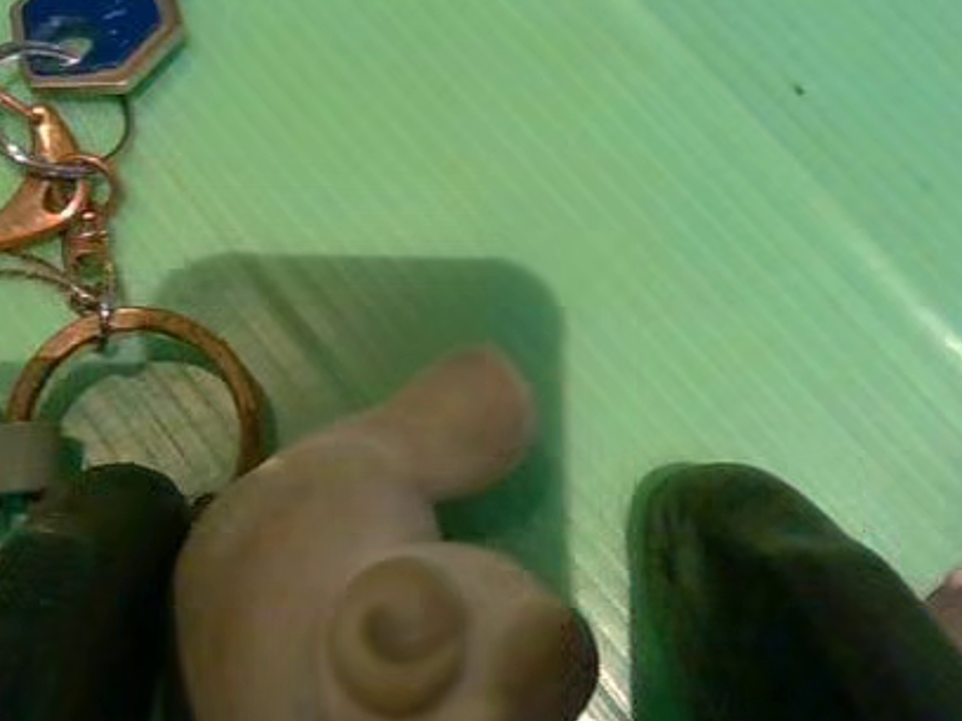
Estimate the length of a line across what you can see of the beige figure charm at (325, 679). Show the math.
Real size ≈ 3.6 cm
Endpoints: (187, 714), (576, 617)
Apparent size = √((576 − 187)² + (714 − 617)²) = 401 px
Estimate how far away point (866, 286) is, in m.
0.111
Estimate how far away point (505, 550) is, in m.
0.107
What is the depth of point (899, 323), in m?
0.110
